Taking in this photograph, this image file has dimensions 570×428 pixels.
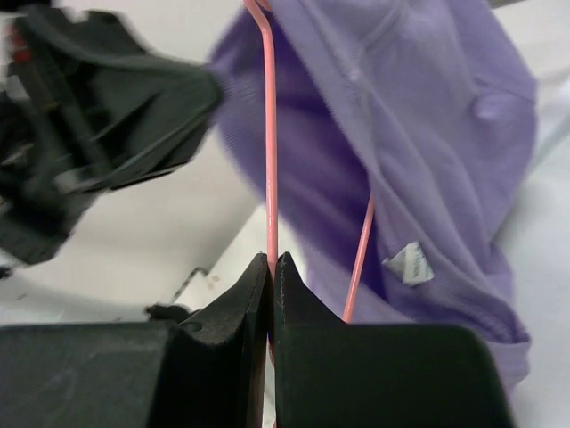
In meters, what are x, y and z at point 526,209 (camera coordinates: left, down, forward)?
(-0.239, -0.007, 0.347)

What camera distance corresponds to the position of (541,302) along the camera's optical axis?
0.958 ft

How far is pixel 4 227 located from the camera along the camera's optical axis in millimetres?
273

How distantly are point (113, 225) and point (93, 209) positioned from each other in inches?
1.94

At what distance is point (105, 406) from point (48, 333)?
10 mm

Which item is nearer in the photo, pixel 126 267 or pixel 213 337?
pixel 213 337

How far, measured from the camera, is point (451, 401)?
0.03 metres

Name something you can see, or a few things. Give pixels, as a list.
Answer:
- shirt (418, 134)

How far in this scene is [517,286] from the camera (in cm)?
31.3

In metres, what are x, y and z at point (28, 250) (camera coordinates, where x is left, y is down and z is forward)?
(0.217, 0.028, 0.292)

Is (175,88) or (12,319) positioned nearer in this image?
(175,88)

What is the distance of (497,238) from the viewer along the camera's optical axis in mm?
351

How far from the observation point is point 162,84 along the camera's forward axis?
16.1cm

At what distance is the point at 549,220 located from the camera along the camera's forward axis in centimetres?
32.6

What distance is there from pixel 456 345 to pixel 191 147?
0.19 meters

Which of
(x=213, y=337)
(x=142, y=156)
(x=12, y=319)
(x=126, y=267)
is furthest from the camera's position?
(x=126, y=267)

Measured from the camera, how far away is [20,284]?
44.4cm

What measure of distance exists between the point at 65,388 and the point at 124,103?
17.3 centimetres
